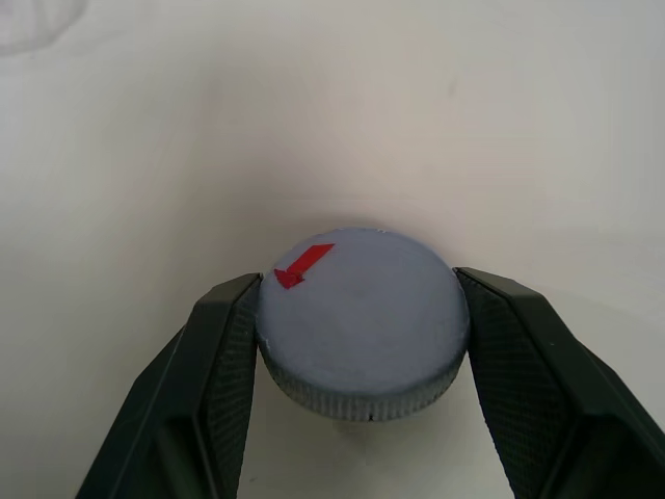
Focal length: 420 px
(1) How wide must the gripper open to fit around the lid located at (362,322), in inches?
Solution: 1.8
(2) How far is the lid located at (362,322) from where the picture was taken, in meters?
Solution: 0.084
